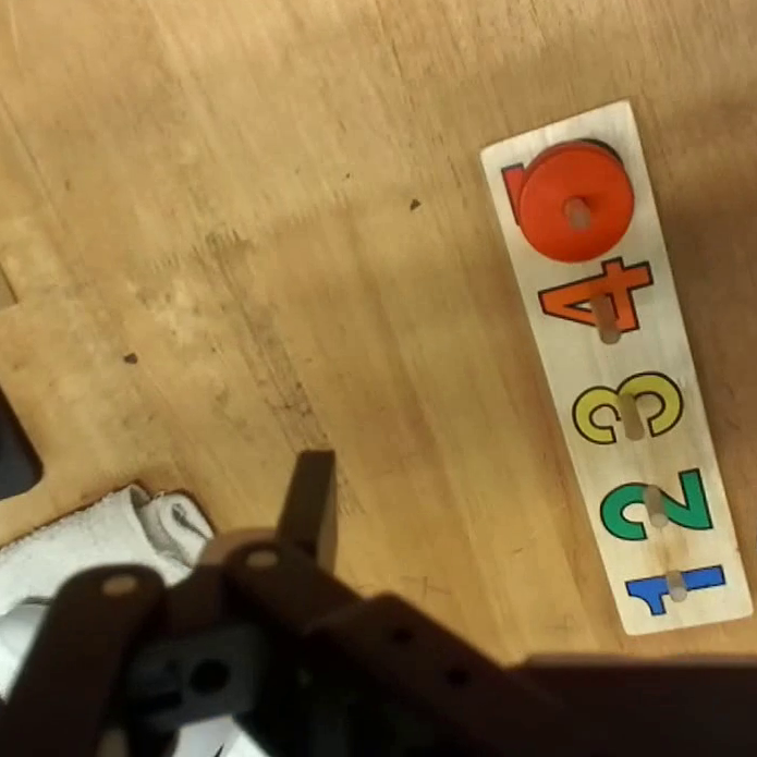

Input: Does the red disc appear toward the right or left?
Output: right
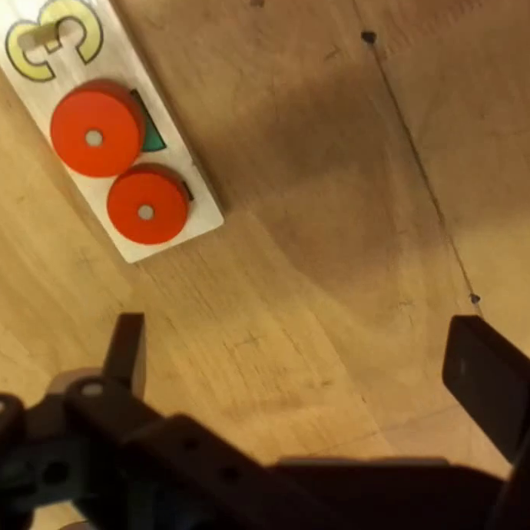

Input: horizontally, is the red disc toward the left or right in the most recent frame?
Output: left
